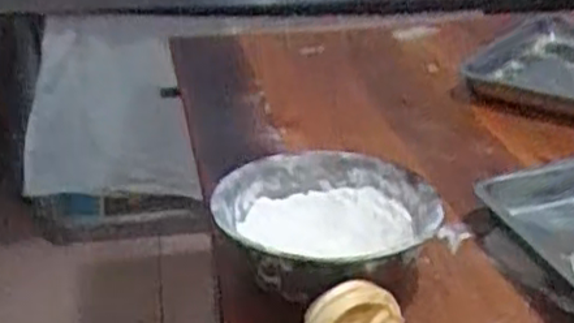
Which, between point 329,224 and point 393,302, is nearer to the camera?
point 393,302

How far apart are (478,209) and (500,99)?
0.335 metres

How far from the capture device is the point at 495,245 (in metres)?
0.909

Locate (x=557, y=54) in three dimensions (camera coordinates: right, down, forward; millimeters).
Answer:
(493, -195, 1504)

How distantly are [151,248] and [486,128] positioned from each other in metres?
1.350

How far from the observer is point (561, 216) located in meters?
0.995

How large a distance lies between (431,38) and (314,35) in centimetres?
25.4

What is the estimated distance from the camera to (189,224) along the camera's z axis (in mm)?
2319

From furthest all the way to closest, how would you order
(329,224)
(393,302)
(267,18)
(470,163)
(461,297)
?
(267,18) > (470,163) > (329,224) > (461,297) > (393,302)

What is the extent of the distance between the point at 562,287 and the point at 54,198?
1.810 metres

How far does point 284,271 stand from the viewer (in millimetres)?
762

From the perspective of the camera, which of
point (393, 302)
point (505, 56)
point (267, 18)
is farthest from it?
point (267, 18)

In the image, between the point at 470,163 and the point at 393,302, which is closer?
the point at 393,302

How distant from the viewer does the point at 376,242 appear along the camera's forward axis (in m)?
0.896

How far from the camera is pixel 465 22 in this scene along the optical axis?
186.4 cm

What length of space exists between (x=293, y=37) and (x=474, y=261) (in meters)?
1.058

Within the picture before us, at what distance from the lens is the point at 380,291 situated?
0.734 metres

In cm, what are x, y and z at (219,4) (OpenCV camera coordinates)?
(-17.0, -39.6, 214.1)

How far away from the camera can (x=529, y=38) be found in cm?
150.7

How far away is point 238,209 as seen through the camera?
35.08 inches

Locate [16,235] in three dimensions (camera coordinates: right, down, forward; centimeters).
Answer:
(-71.5, 19.6, 221.6)

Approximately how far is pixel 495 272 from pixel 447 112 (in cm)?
46.5

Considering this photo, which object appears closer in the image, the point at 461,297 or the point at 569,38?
the point at 461,297
